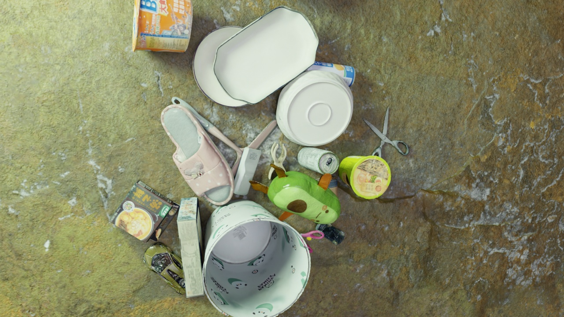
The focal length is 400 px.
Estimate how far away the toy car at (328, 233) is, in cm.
112.8
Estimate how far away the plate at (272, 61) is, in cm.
96.3
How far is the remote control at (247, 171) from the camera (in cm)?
103.3
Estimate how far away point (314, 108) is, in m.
1.004
